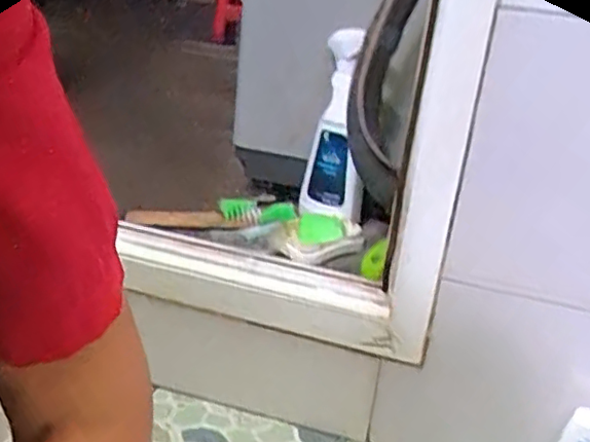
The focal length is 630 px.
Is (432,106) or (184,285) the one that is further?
(184,285)

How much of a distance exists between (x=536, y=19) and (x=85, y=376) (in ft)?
1.175

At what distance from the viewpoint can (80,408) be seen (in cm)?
28.6

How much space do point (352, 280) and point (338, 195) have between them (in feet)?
0.622

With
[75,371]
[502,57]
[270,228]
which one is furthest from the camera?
[270,228]

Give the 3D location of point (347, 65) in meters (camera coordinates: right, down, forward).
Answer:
(0.065, -0.192, 0.780)

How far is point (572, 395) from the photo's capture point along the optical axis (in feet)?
2.029

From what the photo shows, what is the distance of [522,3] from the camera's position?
469 millimetres

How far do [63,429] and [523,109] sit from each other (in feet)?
1.199

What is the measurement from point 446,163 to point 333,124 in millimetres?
251

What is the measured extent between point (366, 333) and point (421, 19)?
1.046 feet

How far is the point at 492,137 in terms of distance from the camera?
21.41 inches

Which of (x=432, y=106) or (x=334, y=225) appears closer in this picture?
(x=432, y=106)

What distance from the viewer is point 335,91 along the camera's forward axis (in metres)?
0.811

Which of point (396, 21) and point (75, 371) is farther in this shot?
point (396, 21)

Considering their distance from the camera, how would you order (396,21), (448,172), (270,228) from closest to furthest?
(448,172) < (396,21) < (270,228)

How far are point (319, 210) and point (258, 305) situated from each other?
22.1 centimetres

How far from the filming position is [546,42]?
0.387m

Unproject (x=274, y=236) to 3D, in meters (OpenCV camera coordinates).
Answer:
(-0.025, 0.020, 0.774)

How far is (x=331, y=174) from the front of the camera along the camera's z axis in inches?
33.55

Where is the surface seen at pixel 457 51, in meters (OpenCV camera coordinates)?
(0.149, -0.155, 0.578)

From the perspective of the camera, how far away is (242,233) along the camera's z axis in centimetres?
77.9

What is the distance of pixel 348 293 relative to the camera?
688 mm
